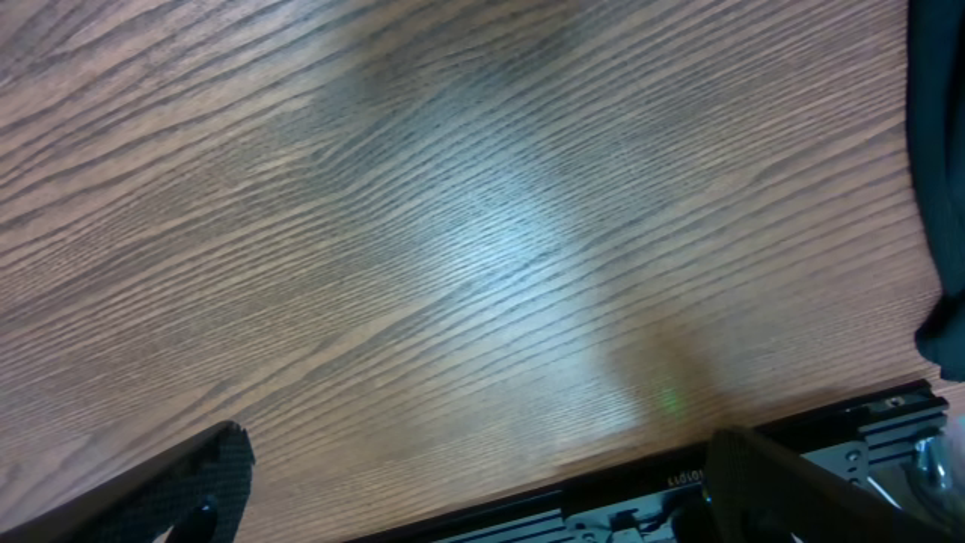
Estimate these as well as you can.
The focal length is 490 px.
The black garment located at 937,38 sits 22.1 cm from the gripper's fingertips.
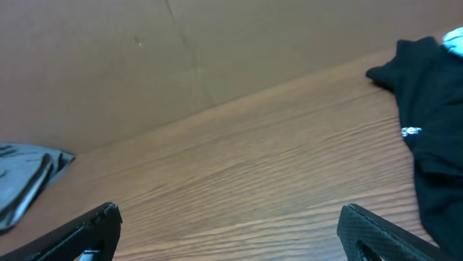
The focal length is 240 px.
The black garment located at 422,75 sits 42.9 cm from the gripper's fingertips.
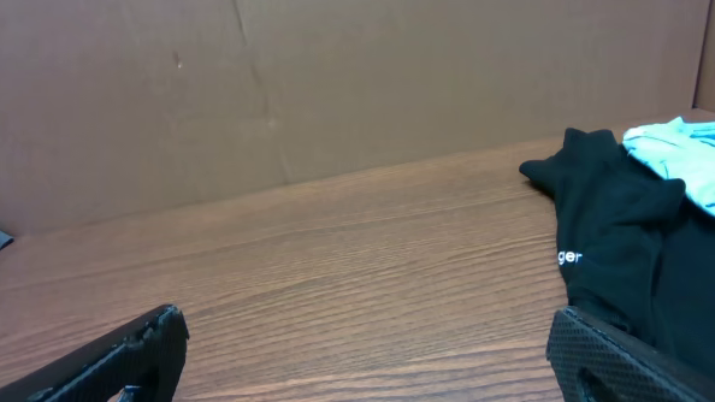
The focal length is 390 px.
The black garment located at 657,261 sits 32.6 cm from the gripper's fingertips.
